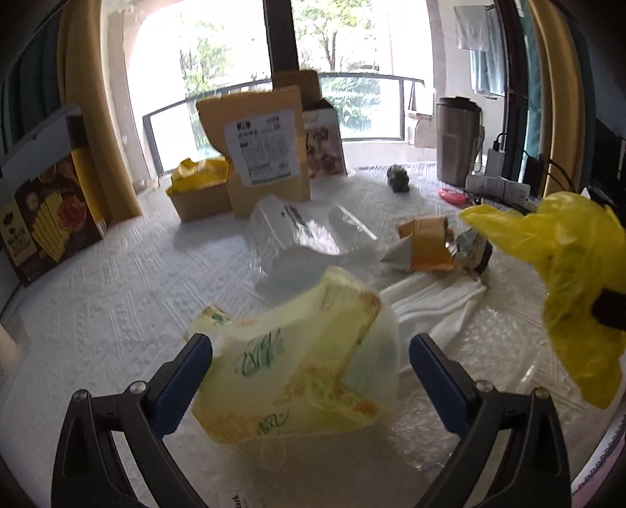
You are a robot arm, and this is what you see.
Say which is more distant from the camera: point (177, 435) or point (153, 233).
Point (153, 233).
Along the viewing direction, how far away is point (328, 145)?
37.1 centimeters.
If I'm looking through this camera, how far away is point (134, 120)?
133.7 centimeters.
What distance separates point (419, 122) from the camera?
161.5 centimeters.
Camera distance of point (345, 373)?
8.6 centimeters.
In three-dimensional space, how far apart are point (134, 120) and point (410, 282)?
231.0 centimeters.
